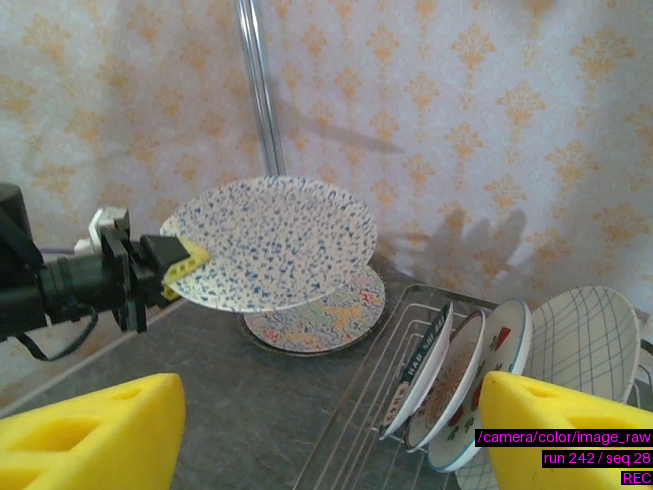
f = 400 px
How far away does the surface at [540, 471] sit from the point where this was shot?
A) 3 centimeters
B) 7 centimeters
B
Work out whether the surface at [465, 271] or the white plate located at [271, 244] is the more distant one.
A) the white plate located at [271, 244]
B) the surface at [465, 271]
B
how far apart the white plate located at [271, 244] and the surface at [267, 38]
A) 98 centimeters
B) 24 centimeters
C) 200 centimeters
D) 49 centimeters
D
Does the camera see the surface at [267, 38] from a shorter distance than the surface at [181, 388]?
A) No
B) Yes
A
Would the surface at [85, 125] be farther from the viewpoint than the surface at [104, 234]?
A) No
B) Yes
B
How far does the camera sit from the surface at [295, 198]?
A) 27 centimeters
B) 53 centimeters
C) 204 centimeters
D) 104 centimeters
B
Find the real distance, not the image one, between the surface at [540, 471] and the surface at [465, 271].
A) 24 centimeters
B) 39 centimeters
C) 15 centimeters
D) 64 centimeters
D
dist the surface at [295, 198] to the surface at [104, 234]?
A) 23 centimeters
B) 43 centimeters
A
